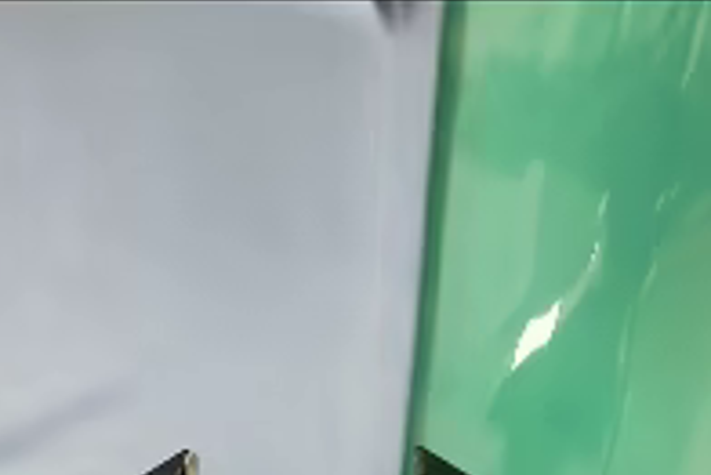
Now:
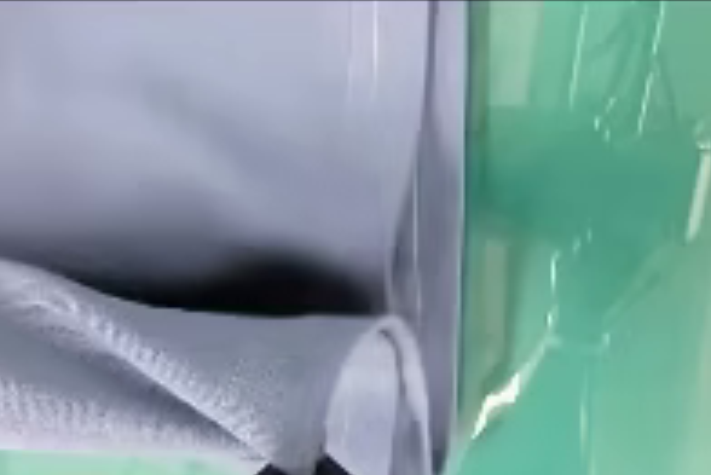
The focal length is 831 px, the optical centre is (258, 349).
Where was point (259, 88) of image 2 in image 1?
out of view
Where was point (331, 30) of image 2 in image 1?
out of view
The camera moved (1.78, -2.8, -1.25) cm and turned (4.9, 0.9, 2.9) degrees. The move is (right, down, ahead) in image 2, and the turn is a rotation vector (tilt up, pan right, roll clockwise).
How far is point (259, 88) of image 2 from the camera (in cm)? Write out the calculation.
In image 1: out of view, so can't triangulate
Depth by eye ≈ 21.3 cm
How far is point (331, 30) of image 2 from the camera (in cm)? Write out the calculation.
In image 1: out of view, so can't triangulate
Depth by eye ≈ 20.3 cm
